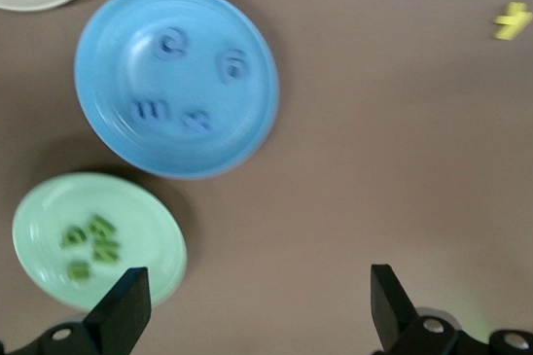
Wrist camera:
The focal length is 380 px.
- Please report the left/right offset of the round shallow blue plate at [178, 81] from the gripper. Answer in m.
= 0.098 left
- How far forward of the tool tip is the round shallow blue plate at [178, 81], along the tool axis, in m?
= 0.241
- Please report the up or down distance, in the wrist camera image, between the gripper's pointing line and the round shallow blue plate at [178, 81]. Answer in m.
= 0.090 up
